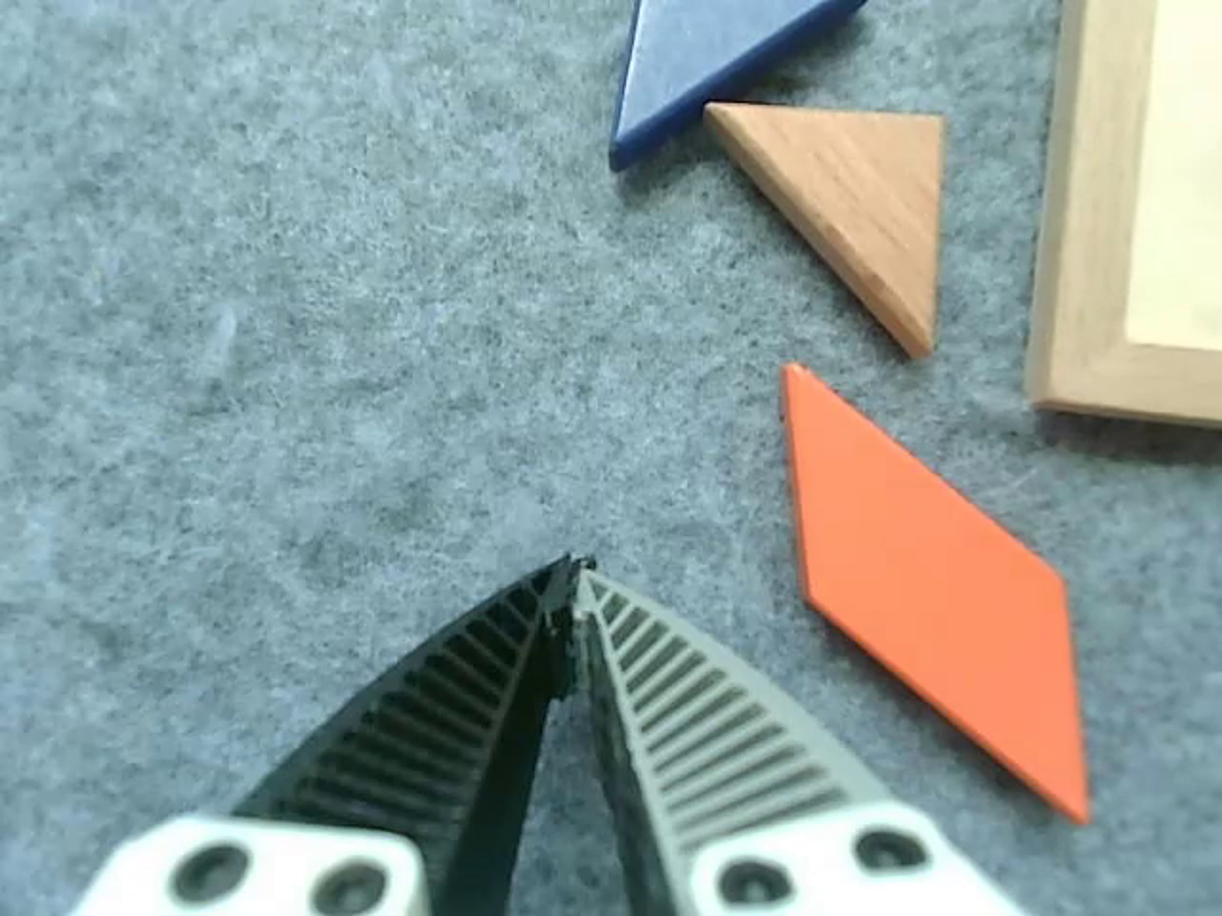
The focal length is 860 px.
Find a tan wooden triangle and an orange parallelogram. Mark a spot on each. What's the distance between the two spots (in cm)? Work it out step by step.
Tan wooden triangle: pixel (854, 199), depth ≈ 12.3 cm
Orange parallelogram: pixel (930, 596), depth ≈ 12.0 cm
Difference in the image plane ≈ 5.7 cm
Depth difference = 12.3 - 12.0 = 0.3 cm
Straight-line distance = √(difference in the image plane² + depth difference²) = √(5.7² + 0.3²) = 5.7 cm
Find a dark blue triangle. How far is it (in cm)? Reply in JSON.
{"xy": [716, 58], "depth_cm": 12.5}
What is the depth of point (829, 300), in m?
0.13
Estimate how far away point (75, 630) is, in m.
0.14
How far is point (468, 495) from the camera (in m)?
0.13
